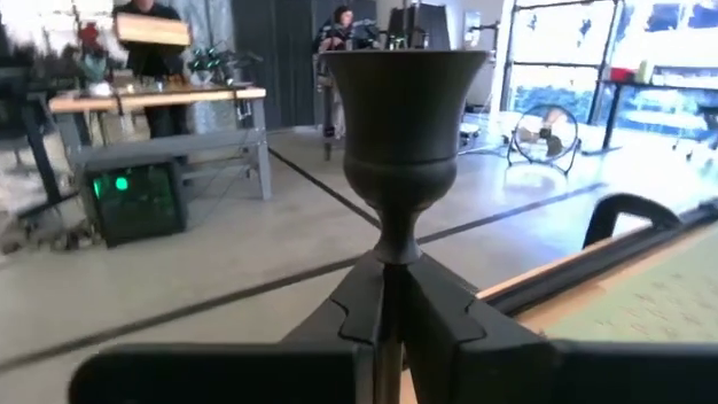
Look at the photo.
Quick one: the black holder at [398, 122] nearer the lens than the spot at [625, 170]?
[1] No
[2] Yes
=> 2
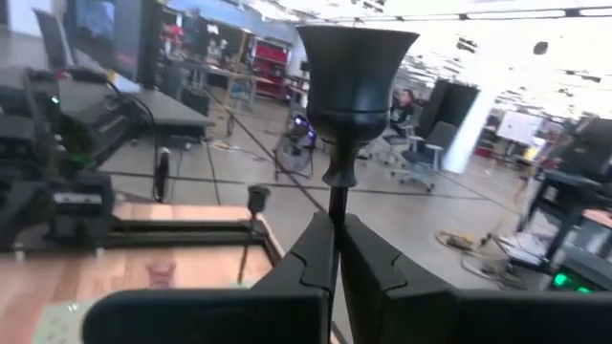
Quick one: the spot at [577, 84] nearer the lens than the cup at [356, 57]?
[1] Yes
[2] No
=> 2
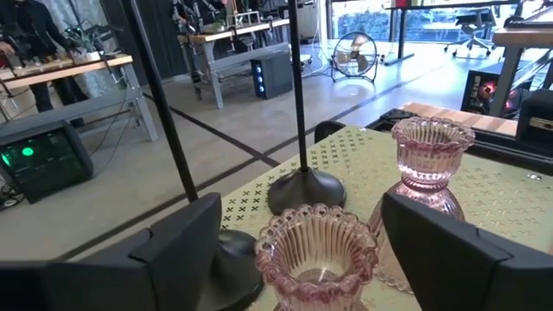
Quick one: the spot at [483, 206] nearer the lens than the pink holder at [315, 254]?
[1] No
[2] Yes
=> 1
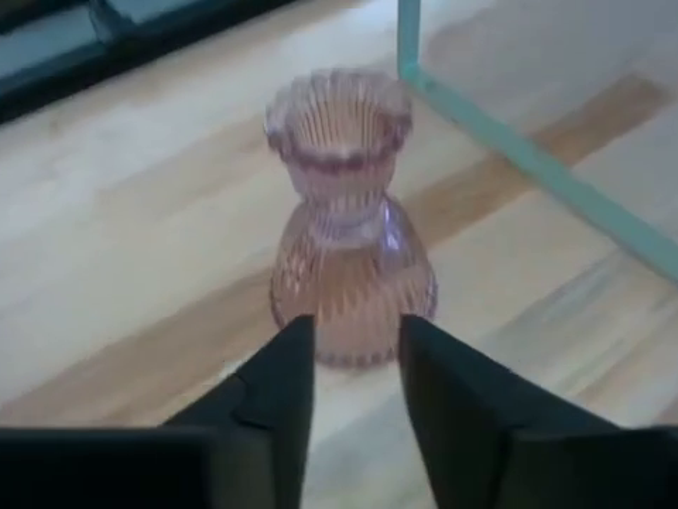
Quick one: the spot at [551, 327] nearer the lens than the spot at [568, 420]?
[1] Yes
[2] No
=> 2
